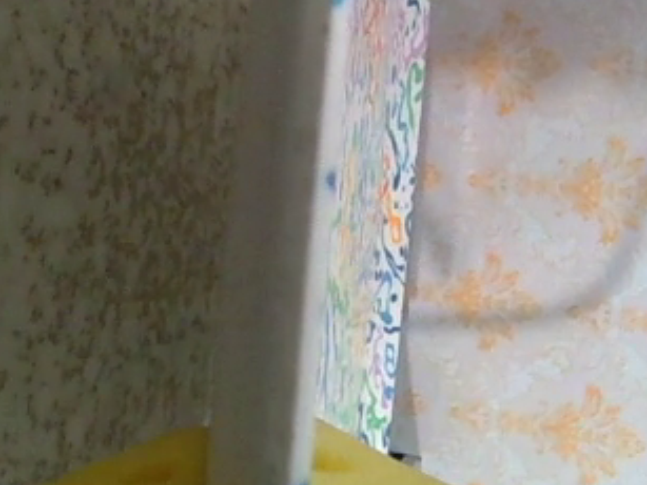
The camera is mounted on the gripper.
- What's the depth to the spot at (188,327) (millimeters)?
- 196 millimeters
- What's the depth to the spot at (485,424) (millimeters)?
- 528 millimeters
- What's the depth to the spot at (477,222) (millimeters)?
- 509 millimeters
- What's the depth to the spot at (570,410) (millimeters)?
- 510 millimeters
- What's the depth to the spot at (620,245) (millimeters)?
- 485 millimeters
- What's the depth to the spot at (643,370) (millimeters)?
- 493 millimeters
